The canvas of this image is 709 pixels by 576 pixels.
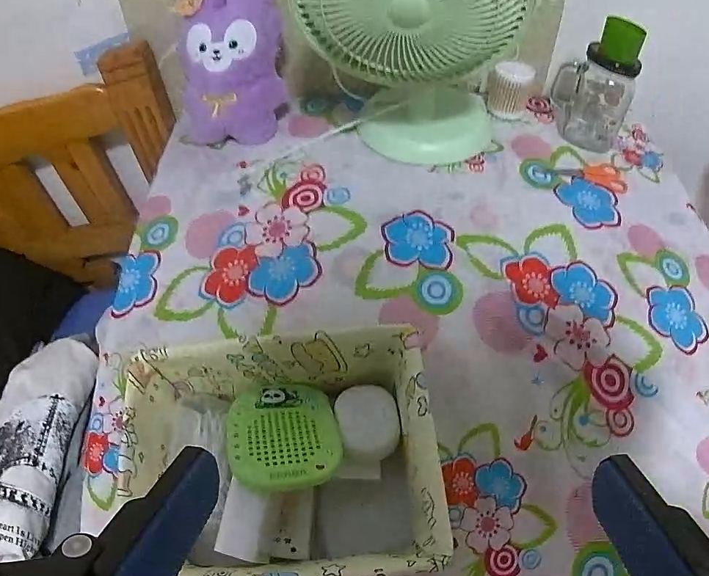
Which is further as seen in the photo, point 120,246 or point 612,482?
point 120,246

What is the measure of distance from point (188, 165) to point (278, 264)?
22.2 centimetres

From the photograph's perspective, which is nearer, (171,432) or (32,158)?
(171,432)

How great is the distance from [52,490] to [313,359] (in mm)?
441

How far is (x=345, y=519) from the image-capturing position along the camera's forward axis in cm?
29.4

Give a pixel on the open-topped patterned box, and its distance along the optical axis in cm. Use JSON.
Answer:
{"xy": [427, 449], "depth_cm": 24.4}

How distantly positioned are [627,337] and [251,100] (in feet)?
1.624

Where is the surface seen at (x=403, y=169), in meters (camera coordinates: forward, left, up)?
(0.513, -0.055, 0.139)

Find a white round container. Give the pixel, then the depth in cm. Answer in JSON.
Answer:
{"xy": [367, 423], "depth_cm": 29.4}

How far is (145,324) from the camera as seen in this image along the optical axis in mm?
414

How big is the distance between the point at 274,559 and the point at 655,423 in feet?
1.110

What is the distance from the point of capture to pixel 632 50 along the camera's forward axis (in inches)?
15.89

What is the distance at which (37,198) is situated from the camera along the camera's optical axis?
676mm

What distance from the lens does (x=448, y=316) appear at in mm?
399

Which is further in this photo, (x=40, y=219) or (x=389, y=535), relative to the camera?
(x=40, y=219)

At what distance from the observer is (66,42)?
0.482m

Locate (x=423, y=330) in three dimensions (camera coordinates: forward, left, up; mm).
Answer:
(391, -61, -37)

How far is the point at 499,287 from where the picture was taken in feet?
1.360

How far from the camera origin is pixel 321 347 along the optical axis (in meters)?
0.291
